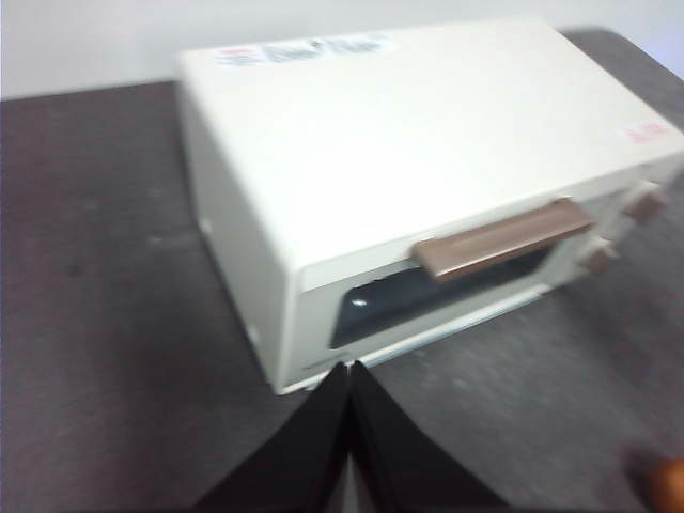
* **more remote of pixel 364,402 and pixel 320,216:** pixel 320,216
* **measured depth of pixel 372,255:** 28.6 cm
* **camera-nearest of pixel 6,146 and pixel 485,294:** pixel 485,294
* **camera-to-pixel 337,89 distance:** 35.1 cm
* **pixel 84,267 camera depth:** 46.9 cm
